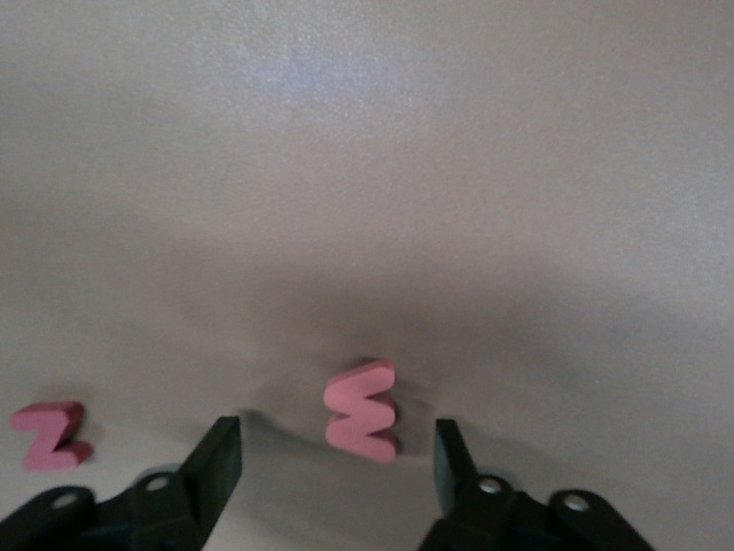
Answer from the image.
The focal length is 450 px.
<question>How much distance separates the camera from the spot at (x=299, y=460) in inches? Format: JSON</question>
<answer>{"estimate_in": 6.5}</answer>
<question>How far is it from the spot at (x=299, y=460) over to the spot at (x=438, y=141) in inches? Format: JSON</question>
<answer>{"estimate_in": 4.9}</answer>
<question>how far away is the spot at (x=67, y=169) from the camera in this shot
Report lengths in inches. Format: JSON</question>
<answer>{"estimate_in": 5.9}</answer>
<question>Measure the spot at (x=67, y=169) to the spot at (x=319, y=119), straight line. Report lengths in inches. Format: JSON</question>
<answer>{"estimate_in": 3.4}</answer>
<question>depth from camera for the spot at (x=504, y=146)
Report lengths in inches. Format: JSON</question>
<answer>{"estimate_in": 5.6}</answer>
<question>Quick one: depth of the spot at (x=618, y=114) in inches? Format: JSON</question>
<answer>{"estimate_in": 5.4}</answer>
<question>Please report the distance between the lens and the spot at (x=170, y=189). Report lengths in inches. Format: JSON</question>
<answer>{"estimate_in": 5.8}</answer>
<question>Can you tell how far the spot at (x=438, y=141) is from the camera in inches? Format: JSON</question>
<answer>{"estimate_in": 5.6}</answer>
